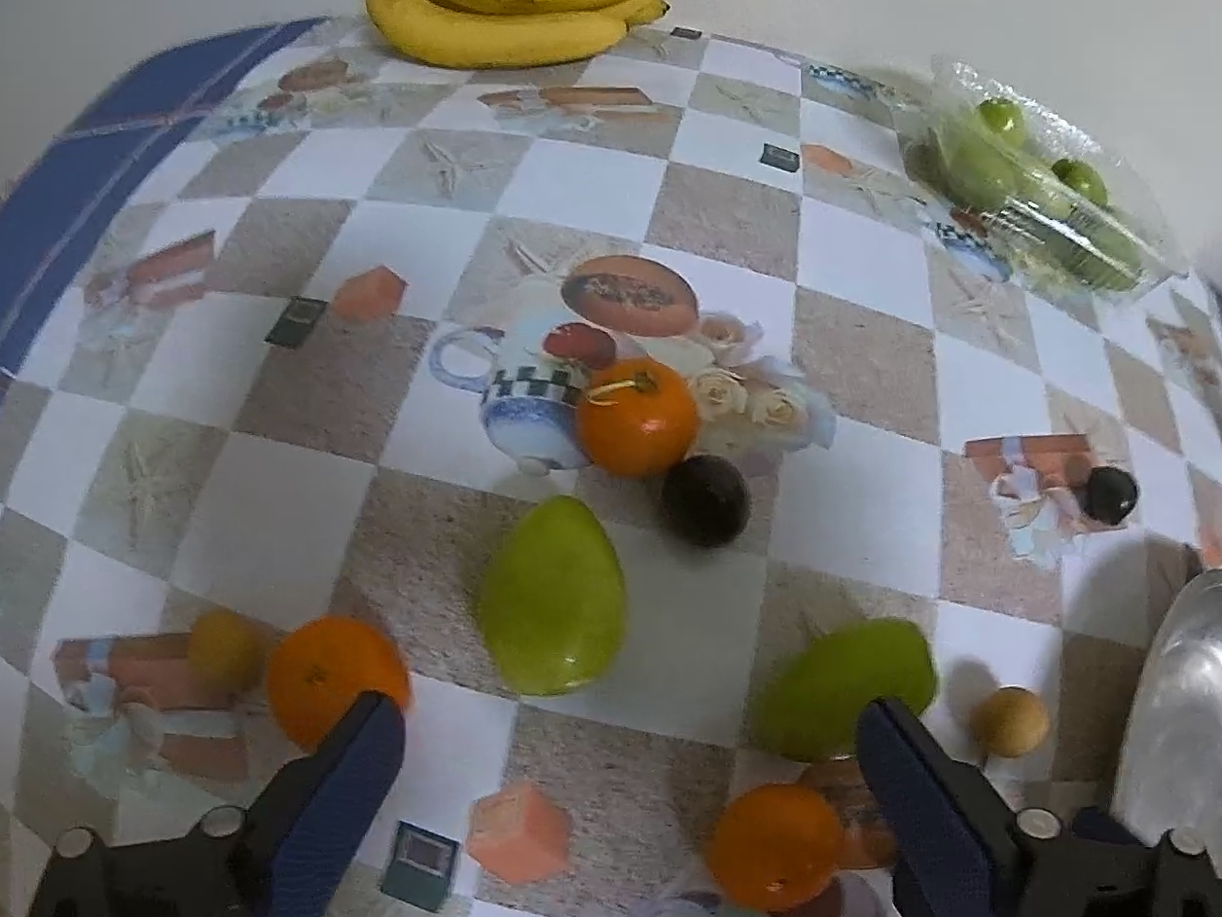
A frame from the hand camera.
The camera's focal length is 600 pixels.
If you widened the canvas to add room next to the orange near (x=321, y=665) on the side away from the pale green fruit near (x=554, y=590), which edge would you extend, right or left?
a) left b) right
a)
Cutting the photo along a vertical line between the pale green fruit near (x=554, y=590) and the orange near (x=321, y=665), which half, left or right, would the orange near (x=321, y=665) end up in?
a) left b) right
a)
